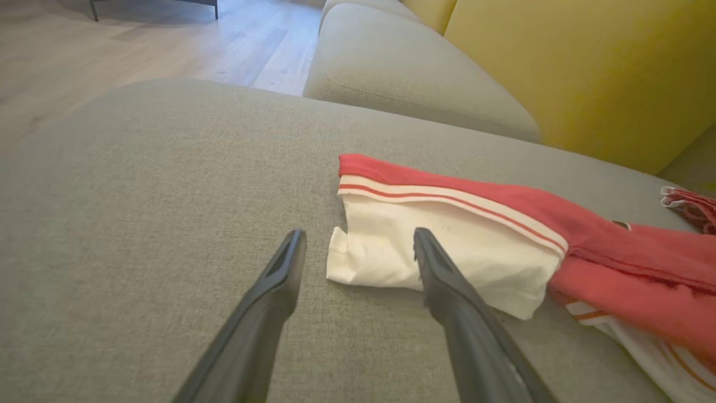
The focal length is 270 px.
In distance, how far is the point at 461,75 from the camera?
698mm

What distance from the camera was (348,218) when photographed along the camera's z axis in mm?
184

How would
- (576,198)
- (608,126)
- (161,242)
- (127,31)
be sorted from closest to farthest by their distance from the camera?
(161,242)
(576,198)
(608,126)
(127,31)

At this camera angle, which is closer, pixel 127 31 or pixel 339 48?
pixel 339 48

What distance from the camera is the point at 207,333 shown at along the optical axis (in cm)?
13.0

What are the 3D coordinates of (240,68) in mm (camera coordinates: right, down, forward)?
(-581, -710, 1323)

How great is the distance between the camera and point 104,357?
115mm

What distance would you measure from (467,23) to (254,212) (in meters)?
1.39

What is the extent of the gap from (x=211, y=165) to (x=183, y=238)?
0.239 feet

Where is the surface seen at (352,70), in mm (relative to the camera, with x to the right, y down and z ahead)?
(-13, -293, 560)

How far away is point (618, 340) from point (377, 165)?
205mm

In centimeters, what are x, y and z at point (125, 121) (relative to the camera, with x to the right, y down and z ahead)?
(-21.1, -8.3, 24.0)

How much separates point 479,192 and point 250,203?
0.521 ft

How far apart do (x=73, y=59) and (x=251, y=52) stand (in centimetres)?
78.1

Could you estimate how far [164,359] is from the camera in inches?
4.71

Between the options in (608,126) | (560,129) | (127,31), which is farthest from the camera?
(127,31)

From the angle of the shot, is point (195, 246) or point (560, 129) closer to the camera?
point (195, 246)

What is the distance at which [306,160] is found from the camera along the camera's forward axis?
9.52 inches

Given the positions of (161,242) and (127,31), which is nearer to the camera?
(161,242)

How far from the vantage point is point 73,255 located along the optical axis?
142mm

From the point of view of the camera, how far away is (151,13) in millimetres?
1610

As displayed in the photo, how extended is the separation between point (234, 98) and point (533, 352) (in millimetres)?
360

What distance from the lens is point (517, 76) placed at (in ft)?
2.63
